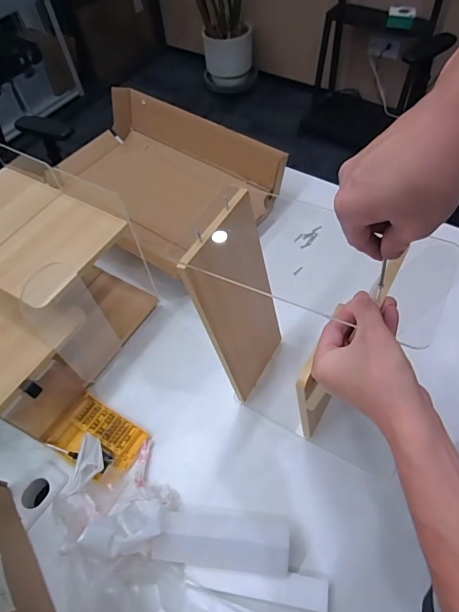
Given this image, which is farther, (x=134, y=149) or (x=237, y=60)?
(x=237, y=60)

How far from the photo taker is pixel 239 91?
252.8cm

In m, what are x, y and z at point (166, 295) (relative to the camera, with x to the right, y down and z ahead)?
(-0.137, -0.021, 0.874)

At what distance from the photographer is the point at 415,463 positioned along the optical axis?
0.29m

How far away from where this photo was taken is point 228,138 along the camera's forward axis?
0.98 meters

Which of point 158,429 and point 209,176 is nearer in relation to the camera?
point 158,429

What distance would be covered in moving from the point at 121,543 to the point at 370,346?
0.43 m

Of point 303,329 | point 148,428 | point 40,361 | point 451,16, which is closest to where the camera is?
point 40,361

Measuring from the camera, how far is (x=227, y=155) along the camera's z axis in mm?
996

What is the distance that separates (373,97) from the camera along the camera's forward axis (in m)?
2.29

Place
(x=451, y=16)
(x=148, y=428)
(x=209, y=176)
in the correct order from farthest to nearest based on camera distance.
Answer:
(x=451, y=16), (x=209, y=176), (x=148, y=428)

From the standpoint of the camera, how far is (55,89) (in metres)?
2.45

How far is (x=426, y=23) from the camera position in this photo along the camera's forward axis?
1.73 metres

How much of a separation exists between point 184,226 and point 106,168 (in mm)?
267

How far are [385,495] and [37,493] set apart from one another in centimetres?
58.0

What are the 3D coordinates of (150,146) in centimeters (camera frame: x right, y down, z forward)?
(-22.2, -44.6, 114.1)

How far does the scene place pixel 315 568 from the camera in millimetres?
571

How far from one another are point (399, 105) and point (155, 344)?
86.01 inches

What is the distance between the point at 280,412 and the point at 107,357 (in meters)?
0.35

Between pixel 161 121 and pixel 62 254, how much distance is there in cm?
63.4

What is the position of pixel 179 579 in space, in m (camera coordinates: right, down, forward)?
(-0.072, 0.397, 0.559)

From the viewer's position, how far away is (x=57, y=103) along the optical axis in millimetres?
2478

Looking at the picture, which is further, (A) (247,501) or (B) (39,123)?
(B) (39,123)
